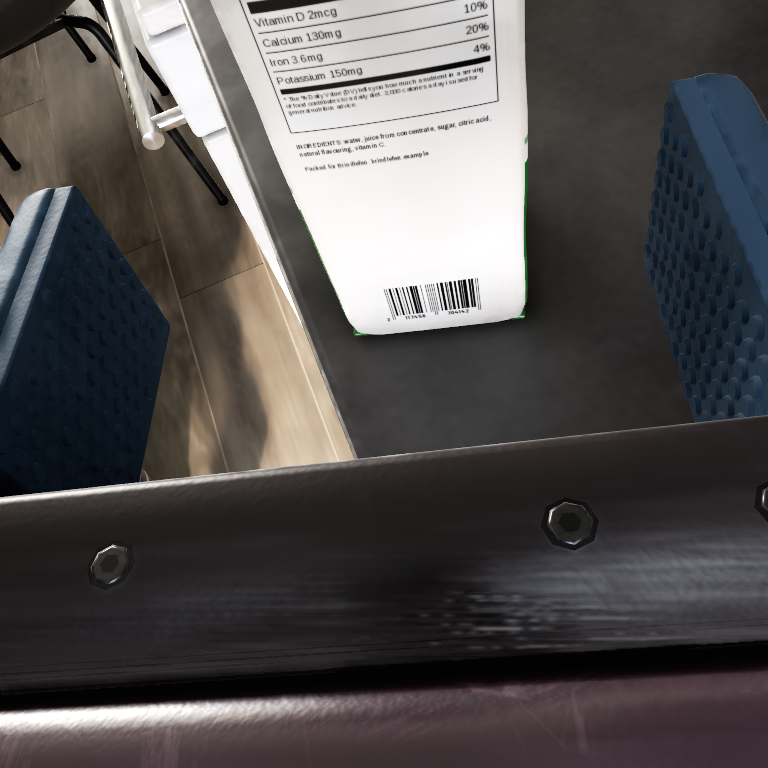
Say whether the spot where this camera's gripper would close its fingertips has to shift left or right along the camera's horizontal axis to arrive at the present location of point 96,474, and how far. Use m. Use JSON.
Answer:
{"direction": "left", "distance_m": 0.045}

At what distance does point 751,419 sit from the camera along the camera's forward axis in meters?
0.065

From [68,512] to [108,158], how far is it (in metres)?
1.856

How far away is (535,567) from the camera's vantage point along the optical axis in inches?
2.40

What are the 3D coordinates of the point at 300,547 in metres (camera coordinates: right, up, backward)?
(-0.008, -0.015, -0.066)

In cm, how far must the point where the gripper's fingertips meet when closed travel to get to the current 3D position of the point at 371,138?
6.6

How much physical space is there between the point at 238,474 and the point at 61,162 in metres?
1.929

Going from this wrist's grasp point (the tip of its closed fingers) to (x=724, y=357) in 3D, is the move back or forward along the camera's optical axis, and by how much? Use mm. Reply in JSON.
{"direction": "back", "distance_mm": 34}

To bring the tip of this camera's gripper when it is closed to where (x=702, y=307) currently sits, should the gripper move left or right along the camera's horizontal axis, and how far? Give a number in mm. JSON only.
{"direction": "right", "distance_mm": 47}

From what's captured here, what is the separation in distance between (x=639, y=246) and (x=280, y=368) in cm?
113.7

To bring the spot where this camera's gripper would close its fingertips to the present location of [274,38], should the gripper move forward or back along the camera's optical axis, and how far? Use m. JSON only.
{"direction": "forward", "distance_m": 0.031}

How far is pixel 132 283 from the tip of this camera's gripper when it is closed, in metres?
0.047

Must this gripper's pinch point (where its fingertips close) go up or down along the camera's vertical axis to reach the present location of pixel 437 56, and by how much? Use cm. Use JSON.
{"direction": "up", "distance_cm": 4.6}

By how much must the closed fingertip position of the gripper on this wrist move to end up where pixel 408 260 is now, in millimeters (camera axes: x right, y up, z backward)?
(9, 11, -103)

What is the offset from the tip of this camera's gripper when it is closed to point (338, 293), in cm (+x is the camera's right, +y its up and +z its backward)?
(-1.5, 0.3, -12.2)

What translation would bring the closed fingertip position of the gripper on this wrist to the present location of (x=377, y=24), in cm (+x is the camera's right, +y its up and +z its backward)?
(0.0, 4.9, -2.8)

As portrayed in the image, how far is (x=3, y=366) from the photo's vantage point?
3.85 inches

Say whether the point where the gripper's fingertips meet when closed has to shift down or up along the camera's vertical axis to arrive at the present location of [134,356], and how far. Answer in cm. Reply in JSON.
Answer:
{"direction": "down", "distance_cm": 2.4}

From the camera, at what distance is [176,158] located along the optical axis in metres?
1.685

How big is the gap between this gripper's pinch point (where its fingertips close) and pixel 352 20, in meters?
0.057
